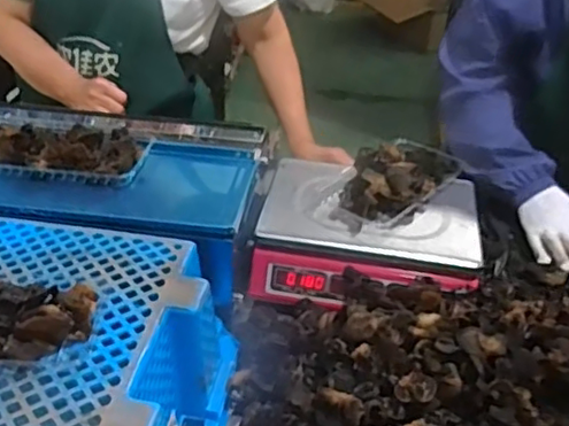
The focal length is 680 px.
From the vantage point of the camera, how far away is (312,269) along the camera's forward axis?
0.90 meters

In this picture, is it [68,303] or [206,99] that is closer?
[68,303]

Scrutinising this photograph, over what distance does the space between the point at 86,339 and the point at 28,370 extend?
5.9 cm

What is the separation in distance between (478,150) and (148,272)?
0.62 m

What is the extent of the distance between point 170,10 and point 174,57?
80 millimetres

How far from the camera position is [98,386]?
0.57 m

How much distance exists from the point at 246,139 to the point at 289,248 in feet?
0.63

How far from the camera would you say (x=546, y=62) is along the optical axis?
42.46 inches

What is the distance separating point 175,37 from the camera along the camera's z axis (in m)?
1.23

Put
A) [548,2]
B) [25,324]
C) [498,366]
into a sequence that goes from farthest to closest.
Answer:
[548,2], [498,366], [25,324]

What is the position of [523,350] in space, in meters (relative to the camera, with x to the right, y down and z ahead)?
(0.246, 0.143, 0.710)

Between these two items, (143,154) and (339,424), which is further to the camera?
(143,154)

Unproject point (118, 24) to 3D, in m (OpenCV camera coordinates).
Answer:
(-0.290, -0.328, 1.203)

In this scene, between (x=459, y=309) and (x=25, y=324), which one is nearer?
(x=25, y=324)

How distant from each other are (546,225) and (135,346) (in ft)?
2.23

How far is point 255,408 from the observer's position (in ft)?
2.41

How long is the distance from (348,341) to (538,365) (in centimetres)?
21.0

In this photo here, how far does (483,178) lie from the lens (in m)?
1.12

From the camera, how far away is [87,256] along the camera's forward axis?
2.407 feet

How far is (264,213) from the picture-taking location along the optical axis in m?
0.95

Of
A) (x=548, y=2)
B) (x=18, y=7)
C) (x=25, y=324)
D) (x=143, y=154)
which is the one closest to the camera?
(x=25, y=324)

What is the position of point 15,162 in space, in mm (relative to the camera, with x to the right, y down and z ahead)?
(-354, -66, 882)

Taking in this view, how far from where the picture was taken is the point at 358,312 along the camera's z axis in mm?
859
